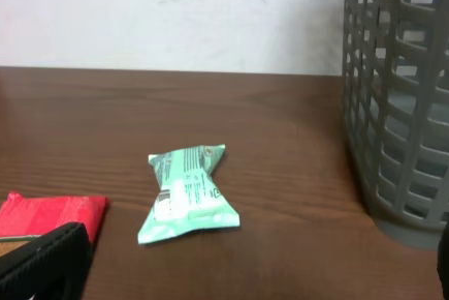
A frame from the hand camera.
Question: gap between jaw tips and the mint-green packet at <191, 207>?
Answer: ~211 mm

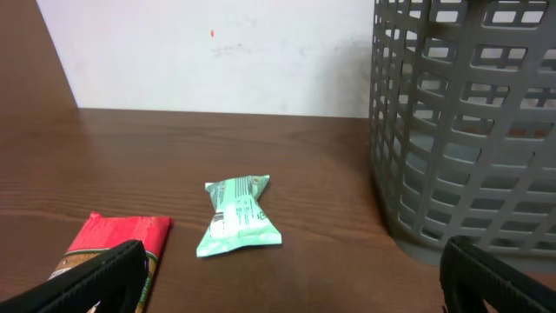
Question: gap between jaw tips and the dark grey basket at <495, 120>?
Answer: ~178 mm

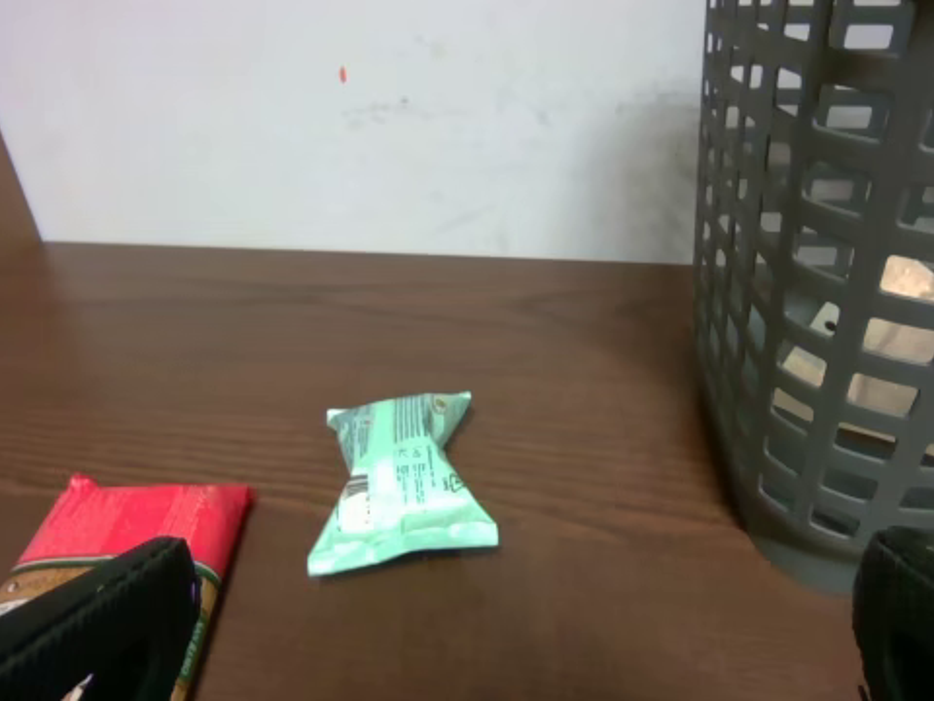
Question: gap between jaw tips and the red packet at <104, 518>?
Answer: ~278 mm

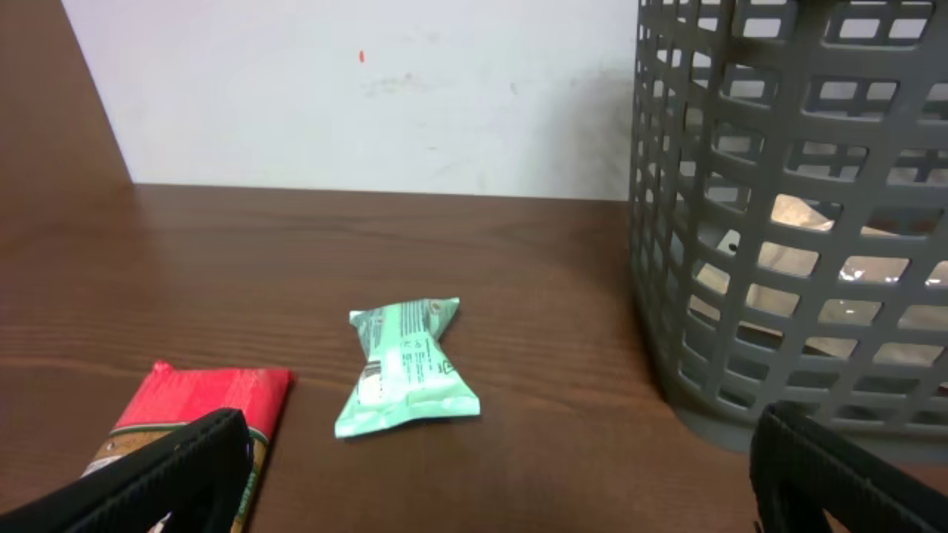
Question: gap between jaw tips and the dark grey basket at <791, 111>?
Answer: ~169 mm

